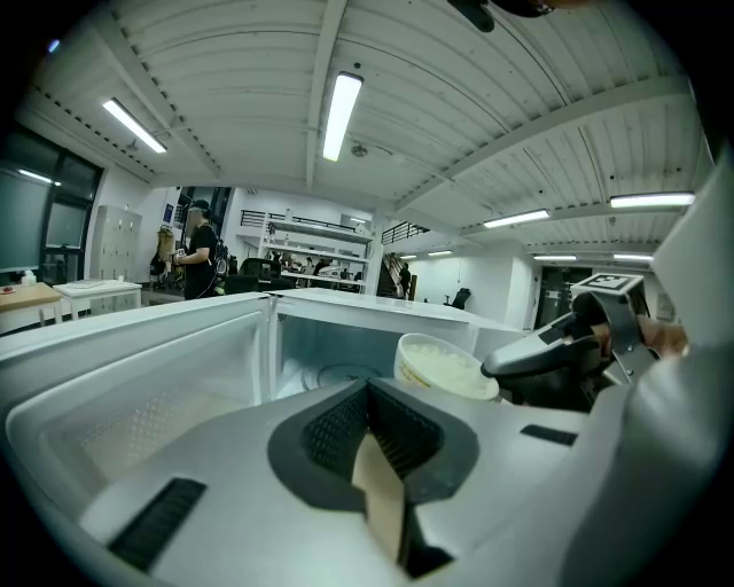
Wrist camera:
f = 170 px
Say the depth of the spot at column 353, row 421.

0.083 m

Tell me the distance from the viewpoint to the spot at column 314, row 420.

0.060 m

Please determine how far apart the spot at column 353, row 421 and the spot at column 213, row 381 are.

0.193 m

